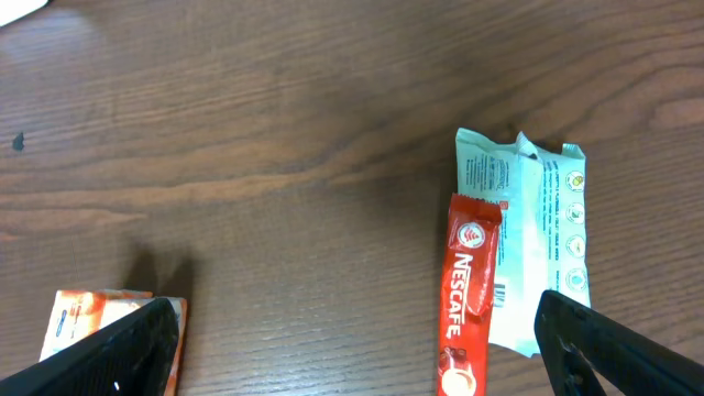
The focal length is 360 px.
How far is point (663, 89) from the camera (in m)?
0.243
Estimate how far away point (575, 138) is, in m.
0.242
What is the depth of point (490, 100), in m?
0.255
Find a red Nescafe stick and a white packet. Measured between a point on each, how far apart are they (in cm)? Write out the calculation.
Red Nescafe stick: pixel (464, 297), depth ≈ 19.9 cm
White packet: pixel (540, 238), depth ≈ 20.5 cm
Gap across the image ≈ 5.6 cm
Depth gap = 20.5 - 19.9 = 0.6 cm
Straight-line distance = sqrt(gap across the image^2 + depth gap^2) = sqrt(5.6^2 + 0.6^2) = 5.6 cm
